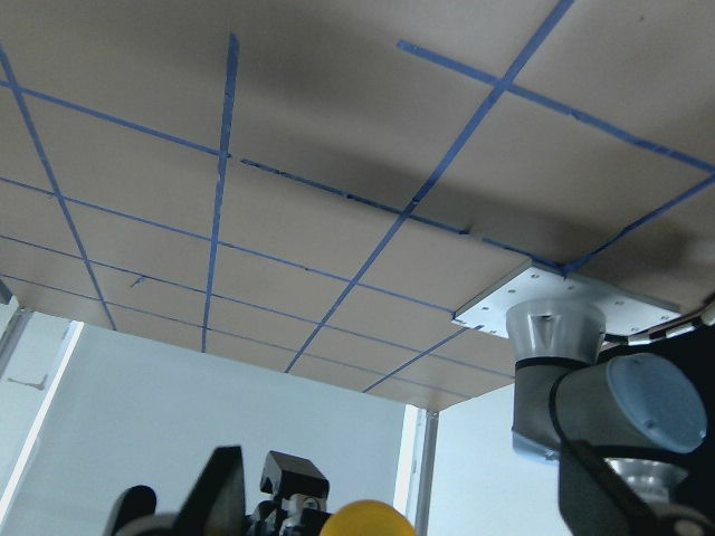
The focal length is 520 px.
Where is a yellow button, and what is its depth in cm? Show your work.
Pixel: (363, 518)
Edges: (329, 518), (406, 518)
Apparent size = 406 - 329 = 77 px
True size ≈ 2.9 cm
Depth = focal length · true size / apparent size = 520 · 2.9 / 77 = 19.6 cm
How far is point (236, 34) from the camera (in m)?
0.47
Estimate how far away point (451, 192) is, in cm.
62.0
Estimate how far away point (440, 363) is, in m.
1.19
